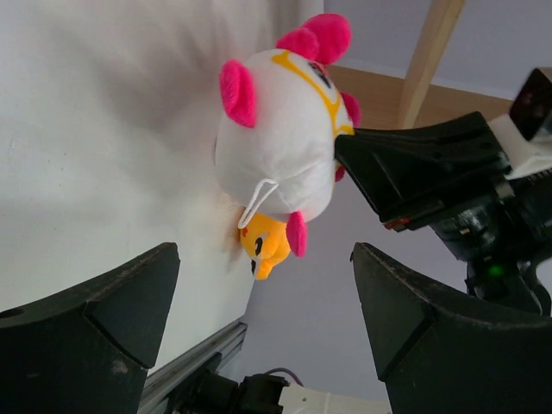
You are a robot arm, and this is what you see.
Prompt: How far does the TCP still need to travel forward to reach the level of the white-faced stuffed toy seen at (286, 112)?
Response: 8.3 centimetres

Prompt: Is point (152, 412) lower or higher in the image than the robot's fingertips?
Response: Lower

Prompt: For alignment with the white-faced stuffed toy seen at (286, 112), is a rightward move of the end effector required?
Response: Yes

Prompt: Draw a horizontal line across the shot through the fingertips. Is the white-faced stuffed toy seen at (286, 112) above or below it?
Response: Above

